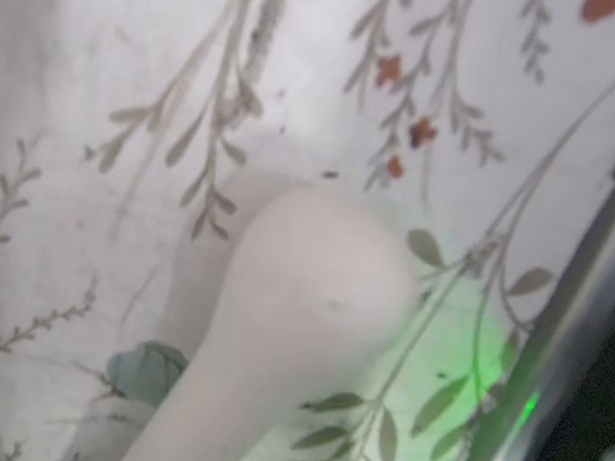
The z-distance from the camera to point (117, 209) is 7.1 centimetres.
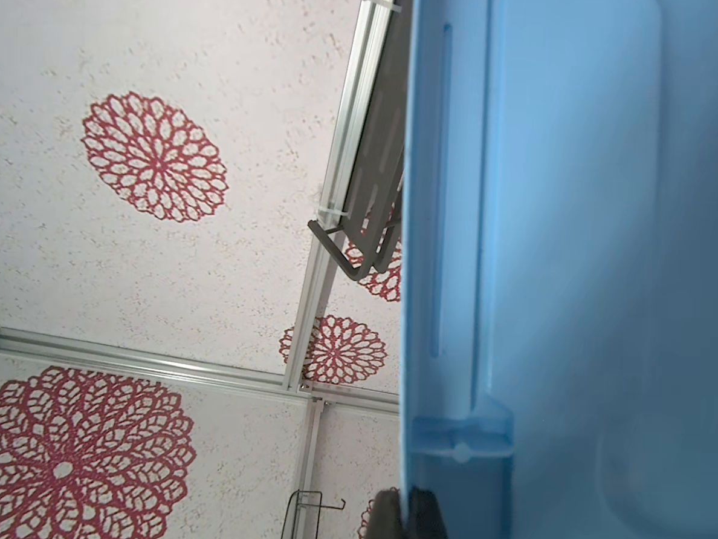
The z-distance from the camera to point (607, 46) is 9.3 centimetres.
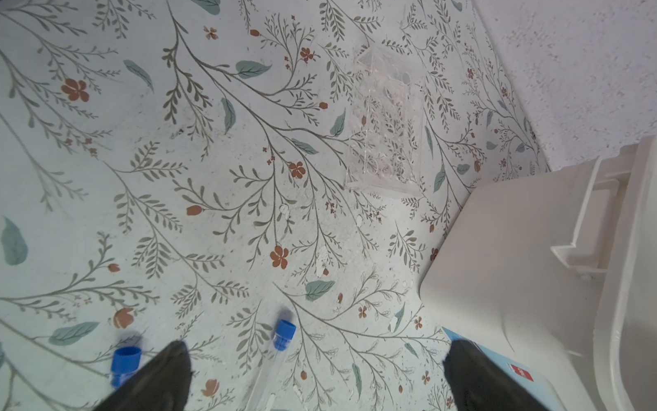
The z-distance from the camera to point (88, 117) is 17.7 centimetres.
